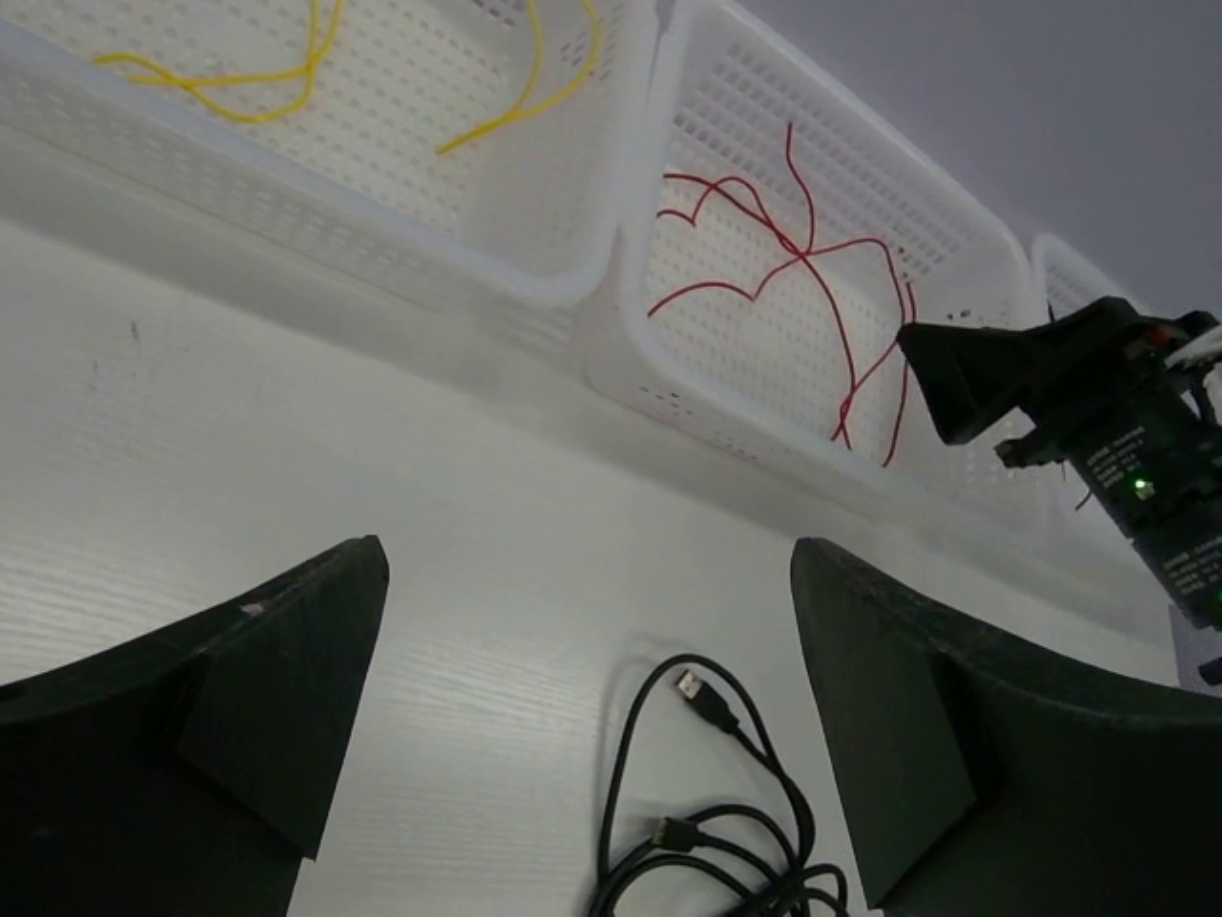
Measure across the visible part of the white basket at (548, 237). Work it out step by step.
Physical size ≈ 23.4 cm
Opposite edges: (79, 153), (625, 153)
Apparent size = 625 - 79 = 546 px
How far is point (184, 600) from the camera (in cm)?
30.2
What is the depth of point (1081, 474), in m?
0.365
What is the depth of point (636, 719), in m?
0.405
